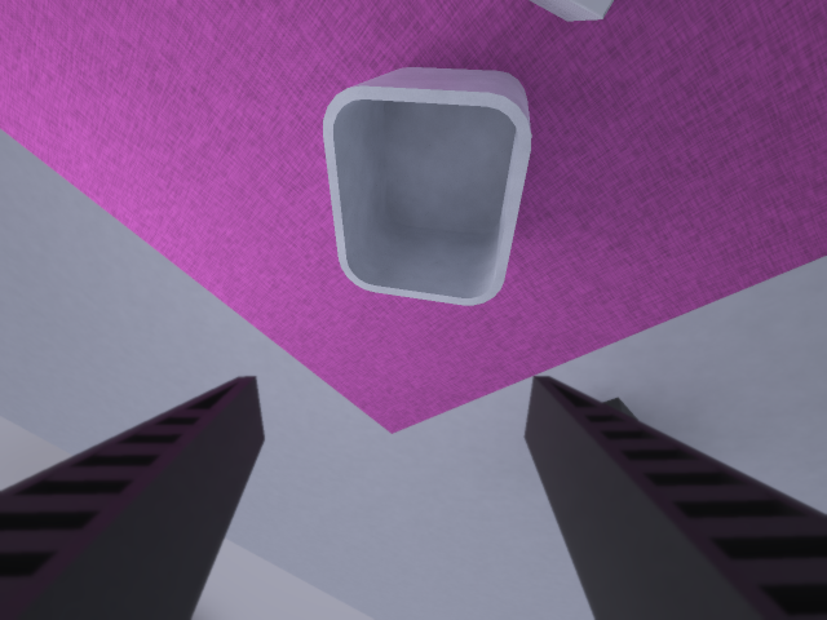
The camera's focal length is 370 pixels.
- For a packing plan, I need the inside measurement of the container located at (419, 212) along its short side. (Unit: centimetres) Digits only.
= 10.5
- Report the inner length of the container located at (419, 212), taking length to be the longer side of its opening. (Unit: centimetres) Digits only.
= 12.1
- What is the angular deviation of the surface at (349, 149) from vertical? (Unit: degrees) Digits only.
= 0
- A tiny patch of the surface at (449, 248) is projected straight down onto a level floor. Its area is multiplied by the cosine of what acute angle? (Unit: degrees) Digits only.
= 90
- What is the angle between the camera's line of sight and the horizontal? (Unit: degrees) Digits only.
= 50
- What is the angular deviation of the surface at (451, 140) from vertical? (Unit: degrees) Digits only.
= 90
